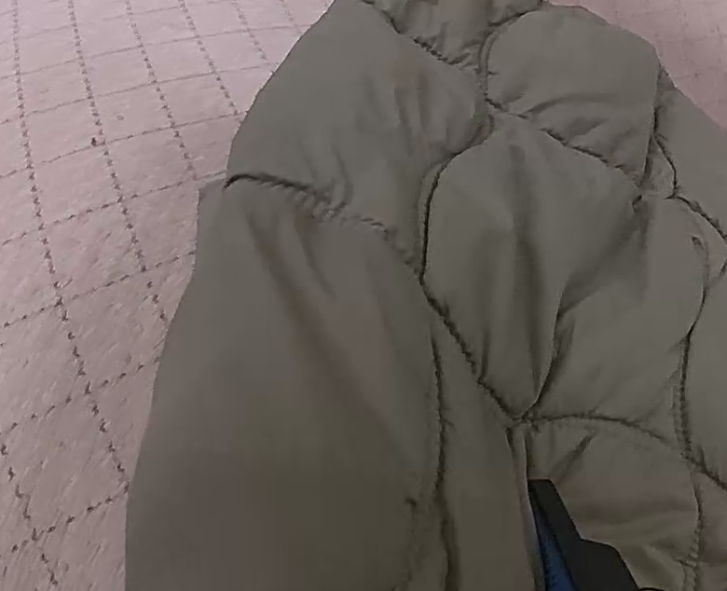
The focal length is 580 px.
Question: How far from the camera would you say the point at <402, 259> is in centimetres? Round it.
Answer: About 12 cm.

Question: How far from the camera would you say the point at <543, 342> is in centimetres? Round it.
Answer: About 13 cm.

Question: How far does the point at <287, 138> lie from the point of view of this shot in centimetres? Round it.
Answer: About 14 cm.

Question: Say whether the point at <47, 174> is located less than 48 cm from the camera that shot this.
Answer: Yes.

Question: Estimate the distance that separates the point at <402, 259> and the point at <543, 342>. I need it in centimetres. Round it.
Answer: About 4 cm.

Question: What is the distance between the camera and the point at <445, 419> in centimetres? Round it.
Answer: About 10 cm.

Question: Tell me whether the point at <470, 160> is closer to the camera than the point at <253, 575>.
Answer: No.

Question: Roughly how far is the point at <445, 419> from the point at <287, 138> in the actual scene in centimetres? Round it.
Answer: About 8 cm.

